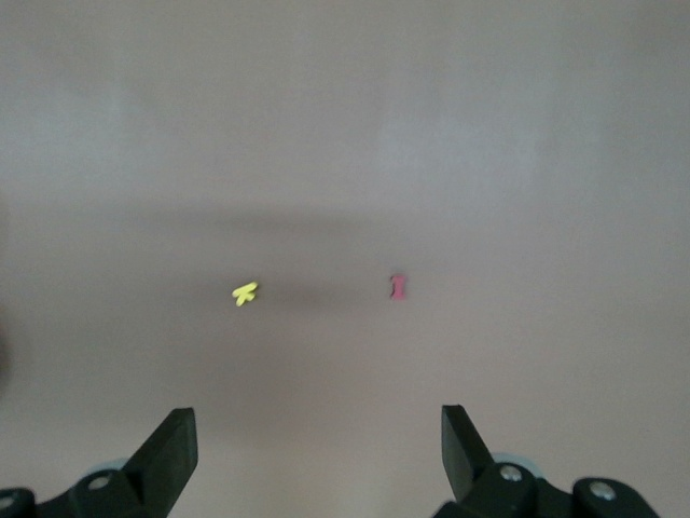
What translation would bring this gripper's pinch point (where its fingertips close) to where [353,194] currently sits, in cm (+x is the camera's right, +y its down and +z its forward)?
(1.9, -14.5, 37.7)

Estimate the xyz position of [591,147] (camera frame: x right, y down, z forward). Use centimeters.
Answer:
(30.0, -13.9, 50.9)

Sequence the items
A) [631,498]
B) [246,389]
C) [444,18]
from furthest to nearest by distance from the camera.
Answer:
[246,389]
[444,18]
[631,498]

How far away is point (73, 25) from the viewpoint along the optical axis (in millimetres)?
515

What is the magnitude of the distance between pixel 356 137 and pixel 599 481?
0.476 m

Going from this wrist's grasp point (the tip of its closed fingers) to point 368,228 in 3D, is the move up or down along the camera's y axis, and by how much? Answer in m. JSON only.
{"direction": "up", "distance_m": 0.102}

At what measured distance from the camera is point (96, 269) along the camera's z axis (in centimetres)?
57.7

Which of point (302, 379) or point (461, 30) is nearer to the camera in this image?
point (461, 30)

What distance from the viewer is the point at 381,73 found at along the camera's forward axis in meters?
0.507

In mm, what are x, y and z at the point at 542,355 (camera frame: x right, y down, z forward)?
(269, 130, 570)

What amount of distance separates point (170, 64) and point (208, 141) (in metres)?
0.103

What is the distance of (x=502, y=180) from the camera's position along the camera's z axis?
1.720 ft

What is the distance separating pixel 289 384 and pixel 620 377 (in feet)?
1.511

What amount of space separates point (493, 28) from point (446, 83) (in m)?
0.081

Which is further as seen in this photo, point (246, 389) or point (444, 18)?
point (246, 389)

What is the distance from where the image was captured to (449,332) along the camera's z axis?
57.3 centimetres

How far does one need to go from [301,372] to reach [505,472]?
20.20 inches

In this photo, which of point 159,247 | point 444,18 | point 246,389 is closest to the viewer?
point 444,18

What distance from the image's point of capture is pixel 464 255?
1.801 feet

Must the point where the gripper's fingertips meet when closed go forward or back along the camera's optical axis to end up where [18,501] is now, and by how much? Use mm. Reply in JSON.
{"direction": "back", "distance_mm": 68}

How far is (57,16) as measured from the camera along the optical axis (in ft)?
1.679

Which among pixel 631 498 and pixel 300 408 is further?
pixel 300 408

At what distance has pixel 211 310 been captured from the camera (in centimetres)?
58.3

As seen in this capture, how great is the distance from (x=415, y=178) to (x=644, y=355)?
0.394 metres

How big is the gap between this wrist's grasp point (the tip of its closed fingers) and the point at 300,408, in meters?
0.473

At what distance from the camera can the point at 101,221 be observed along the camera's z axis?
56.2cm

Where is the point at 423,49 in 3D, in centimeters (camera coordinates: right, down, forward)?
(9.1, -25.4, 49.8)
